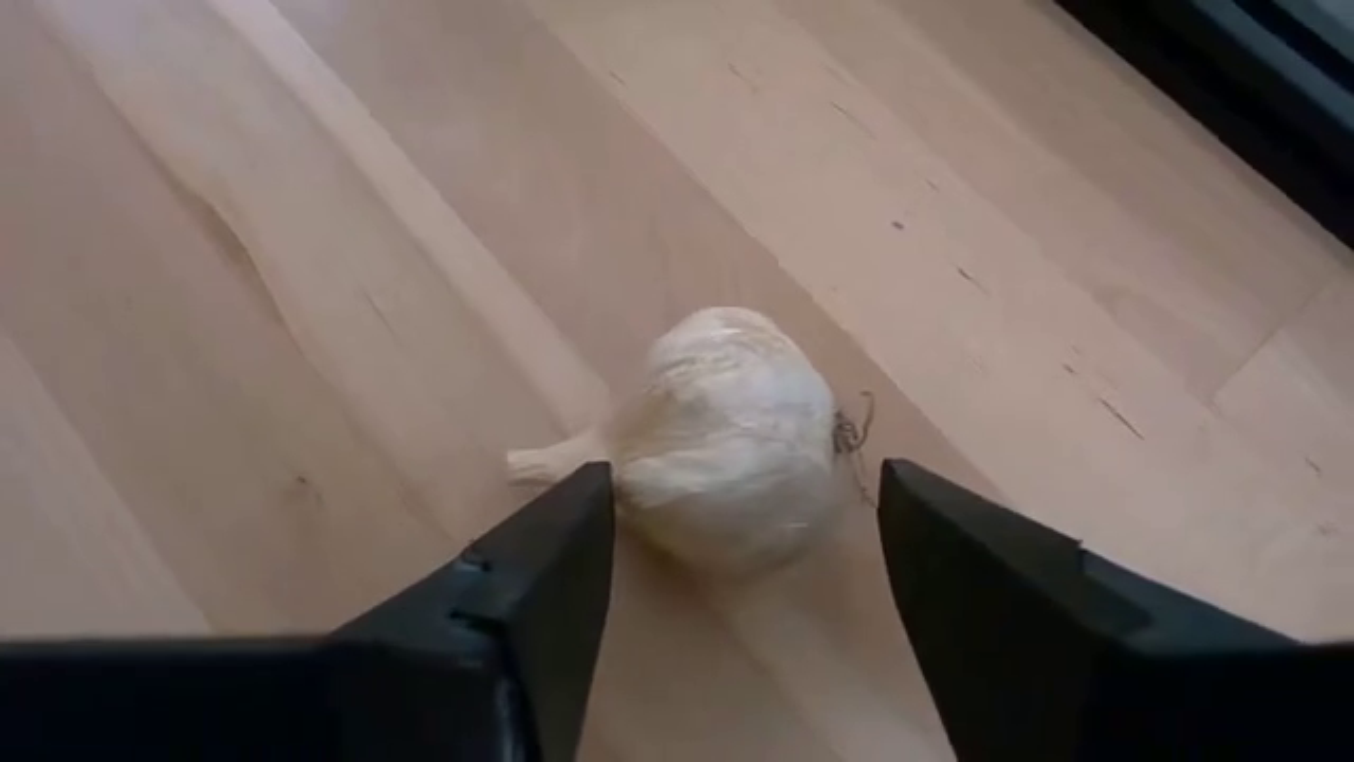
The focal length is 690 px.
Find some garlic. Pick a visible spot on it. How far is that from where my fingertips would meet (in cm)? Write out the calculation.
Where the fingertips would meet: pixel (743, 499), depth ≈ 10.9 cm
Garlic: pixel (730, 441), depth ≈ 12.1 cm
Forward = object depth - fingertip depth = 12.1 - 10.9 = 1.2 cm
Right of the fingertips ≈ -0.1 cm
Down from the fingertips ≈ -0.8 cm
Total distance = √(forward² + right² + down²) = √(1.2² + (-0.1)² + (-0.8)²) = 1.4 cm
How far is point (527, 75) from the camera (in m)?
0.171
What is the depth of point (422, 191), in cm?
16.4
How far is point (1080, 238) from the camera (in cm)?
15.7
